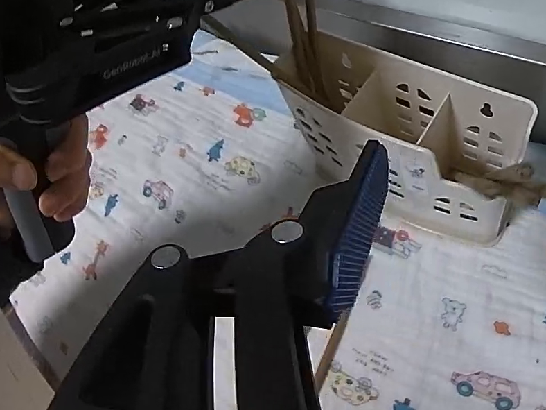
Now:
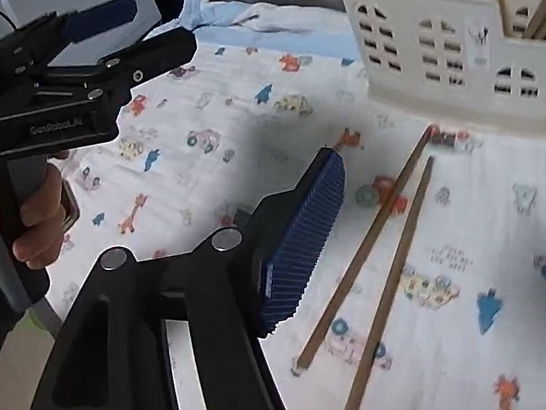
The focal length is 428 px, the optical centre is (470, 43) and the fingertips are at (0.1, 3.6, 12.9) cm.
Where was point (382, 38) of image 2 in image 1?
[322, 139]
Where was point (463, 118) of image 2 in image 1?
[404, 218]
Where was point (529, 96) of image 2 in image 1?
[468, 219]
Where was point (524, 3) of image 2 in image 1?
[476, 124]
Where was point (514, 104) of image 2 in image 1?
[454, 221]
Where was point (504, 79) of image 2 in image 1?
[443, 204]
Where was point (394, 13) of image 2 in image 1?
[331, 128]
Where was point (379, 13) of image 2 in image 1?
[316, 122]
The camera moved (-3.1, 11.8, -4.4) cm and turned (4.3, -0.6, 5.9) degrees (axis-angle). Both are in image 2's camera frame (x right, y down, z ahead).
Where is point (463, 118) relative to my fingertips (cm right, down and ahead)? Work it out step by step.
In image 1: (404, 218)
Lens distortion: too large to triangulate
Estimated depth ≈ 38.8 cm
Right of the camera = (x − centre x) × depth ÷ focal length = (463 − 470) × 38.8 ÷ 428 = -0.6 cm
Down from the camera = (y − centre y) × depth ÷ focal length = (118 − 43) × 38.8 ÷ 428 = 6.8 cm
Offset = (right, down, depth) − fingertips = (-0.6, 6.8, 38.8) − (0.1, 3.6, 12.9) = (-0.7, 3.2, 25.9) cm
Is that point where the fingertips would close? no
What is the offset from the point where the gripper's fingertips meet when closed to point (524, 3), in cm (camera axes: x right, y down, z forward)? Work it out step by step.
In image 1: (476, 124)
Lens distortion: small
Corrected for the turn = (476, 124) rotated by (-4.3, 0.6, -5.9) degrees = (491, 156)
Disparity in y = 156 − 3 = 153 px
Pixels from centre = 156 − 43 = 113 px
Depth = (focal length × move down − pixels from centre × move ahead) ÷ disparity = (428 × 11.8 − 113 × (-4.4)) ÷ 153 = (5050.4 − (-497.2)) ÷ 153 = 5547.6 ÷ 153 = 36.3 cm
Right of the camera = (x − centre x) × depth ÷ focal length = (524 − 470) × 36.3 ÷ 428 = 4.6 cm
Down from the camera = (y − centre y) × depth ÷ focal length = (3 − 43) × 36.3 ÷ 428 = -3.4 cm
Offset = (right, down, depth) − fingertips = (4.6, -3.4, 36.3) − (0.1, 3.6, 12.9) = (4.5, -7.0, 23.4) cm
Is that point where the fingertips would close? no
